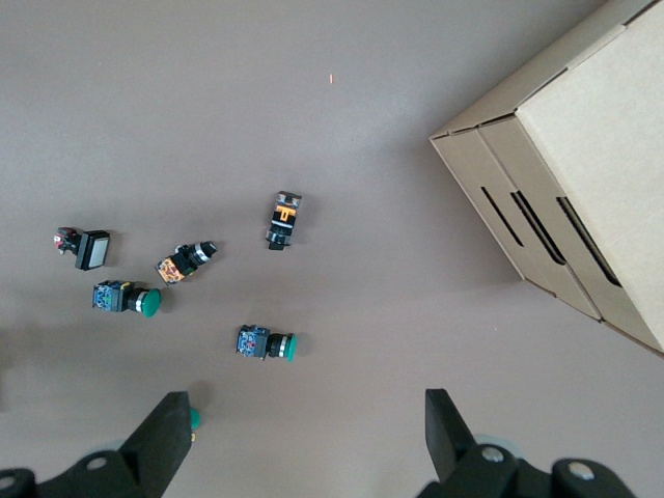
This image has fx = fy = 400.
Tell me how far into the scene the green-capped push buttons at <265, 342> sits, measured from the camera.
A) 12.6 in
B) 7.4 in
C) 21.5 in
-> C) 21.5 in
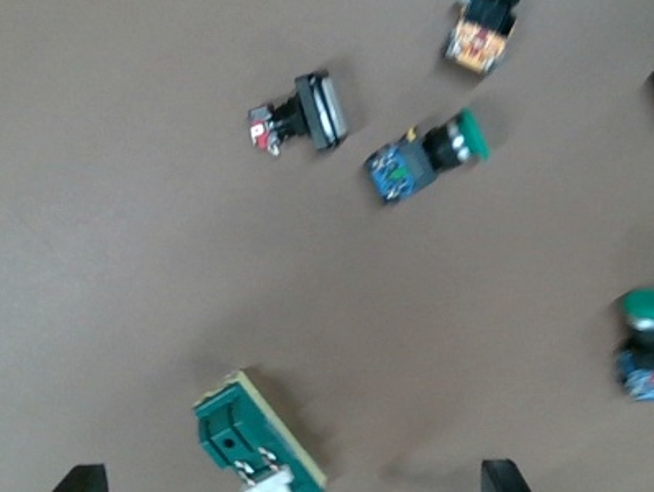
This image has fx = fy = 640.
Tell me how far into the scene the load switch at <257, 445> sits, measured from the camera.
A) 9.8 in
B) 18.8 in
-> B) 18.8 in
